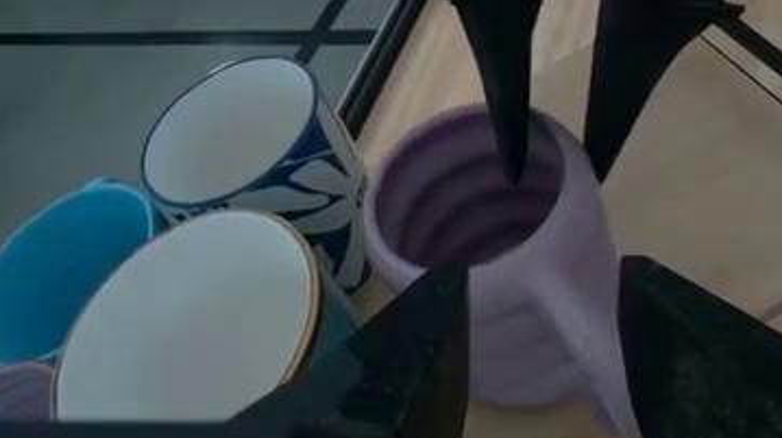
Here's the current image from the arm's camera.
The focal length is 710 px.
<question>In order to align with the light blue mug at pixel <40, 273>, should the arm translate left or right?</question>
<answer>Left, no doubt.</answer>
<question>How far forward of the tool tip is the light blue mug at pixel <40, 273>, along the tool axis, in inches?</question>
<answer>The light blue mug at pixel <40, 273>: 7.2 in.</answer>
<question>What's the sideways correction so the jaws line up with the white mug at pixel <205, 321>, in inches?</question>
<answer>4.0 in left, approximately.</answer>
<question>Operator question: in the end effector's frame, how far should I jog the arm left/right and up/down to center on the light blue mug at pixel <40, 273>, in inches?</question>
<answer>To center the light blue mug at pixel <40, 273> on the tool axis, the gripper moves 8.4 in left and 3.7 in down.</answer>
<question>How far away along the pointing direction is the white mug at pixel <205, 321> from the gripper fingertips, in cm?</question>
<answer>Something like 9.9 cm.</answer>
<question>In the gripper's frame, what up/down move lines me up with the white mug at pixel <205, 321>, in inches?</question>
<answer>The up/down move of the end effector in its own frame that lines it up with the white mug at pixel <205, 321> is 2.6 in down.</answer>
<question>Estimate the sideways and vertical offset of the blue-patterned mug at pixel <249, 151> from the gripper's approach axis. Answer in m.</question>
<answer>It's 0.111 m left and 0.036 m down in the gripper's frame.</answer>
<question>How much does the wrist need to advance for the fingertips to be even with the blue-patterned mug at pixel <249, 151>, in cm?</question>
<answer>18.1 cm more.</answer>
